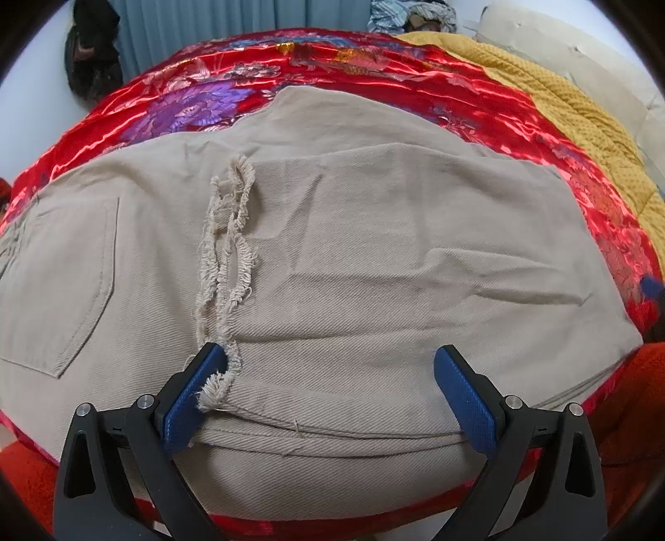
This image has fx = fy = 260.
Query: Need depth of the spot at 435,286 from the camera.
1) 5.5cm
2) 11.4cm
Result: 2
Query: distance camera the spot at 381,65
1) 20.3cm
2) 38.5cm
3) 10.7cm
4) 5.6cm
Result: 2
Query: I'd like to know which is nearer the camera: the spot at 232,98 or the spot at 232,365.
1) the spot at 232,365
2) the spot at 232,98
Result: 1
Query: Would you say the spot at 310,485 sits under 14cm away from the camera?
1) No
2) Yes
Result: 2
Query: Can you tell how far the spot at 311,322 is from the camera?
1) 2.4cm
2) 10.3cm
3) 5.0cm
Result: 2
